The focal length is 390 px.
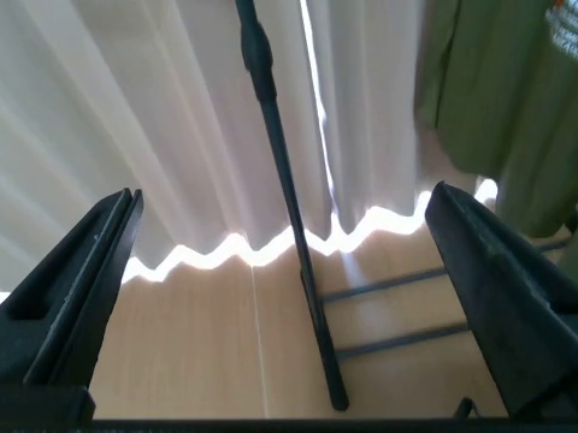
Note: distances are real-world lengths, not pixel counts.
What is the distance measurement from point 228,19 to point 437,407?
0.871 m

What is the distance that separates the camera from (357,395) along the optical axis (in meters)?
0.900

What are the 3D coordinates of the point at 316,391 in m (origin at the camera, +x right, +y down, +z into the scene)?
(0.061, 0.405, 0.915)

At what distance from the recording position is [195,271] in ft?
3.821

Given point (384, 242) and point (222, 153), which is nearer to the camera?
point (222, 153)

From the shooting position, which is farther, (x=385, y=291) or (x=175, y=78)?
(x=385, y=291)

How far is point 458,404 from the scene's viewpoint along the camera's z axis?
86.2 centimetres

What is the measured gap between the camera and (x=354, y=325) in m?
0.989

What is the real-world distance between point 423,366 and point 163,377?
2.089 feet

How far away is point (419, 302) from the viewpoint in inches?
39.57

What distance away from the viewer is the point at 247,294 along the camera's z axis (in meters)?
1.089

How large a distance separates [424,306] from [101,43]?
89.8 centimetres

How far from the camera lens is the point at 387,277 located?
1058mm

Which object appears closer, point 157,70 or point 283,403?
point 157,70

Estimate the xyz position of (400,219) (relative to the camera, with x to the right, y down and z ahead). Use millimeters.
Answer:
(307, 7, 1122)

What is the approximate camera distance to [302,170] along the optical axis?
2.979 ft

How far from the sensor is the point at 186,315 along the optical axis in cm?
108.1

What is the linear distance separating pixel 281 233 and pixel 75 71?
0.646 m

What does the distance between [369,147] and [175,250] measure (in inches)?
23.59

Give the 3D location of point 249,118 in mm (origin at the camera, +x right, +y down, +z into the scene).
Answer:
(-79, -198, 784)

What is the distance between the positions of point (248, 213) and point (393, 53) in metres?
0.484
